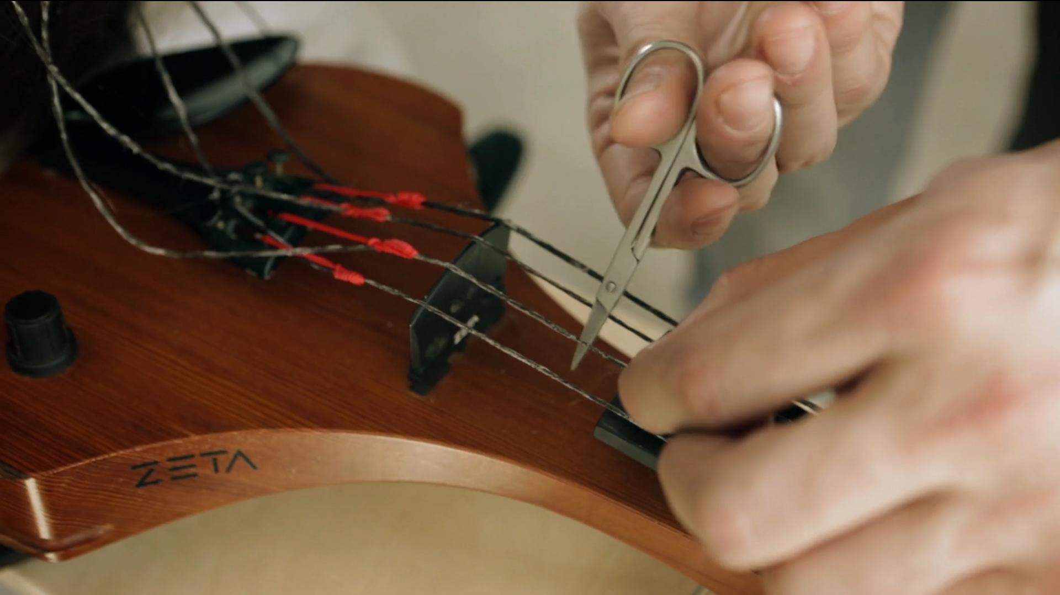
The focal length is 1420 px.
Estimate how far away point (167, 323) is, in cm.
41.4
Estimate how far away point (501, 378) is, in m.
0.417
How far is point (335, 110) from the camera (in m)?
0.527
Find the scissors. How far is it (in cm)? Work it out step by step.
Pixel: (660, 190)
Opposite edges: (573, 368), (701, 59)
Apparent size = √((701 − 573)² + (368 − 59)²) = 334 px
Actual size ≈ 9.0 cm
Distance = focal length × actual size / apparent size = 1420 × 9.0 / 334 = 38.3 cm
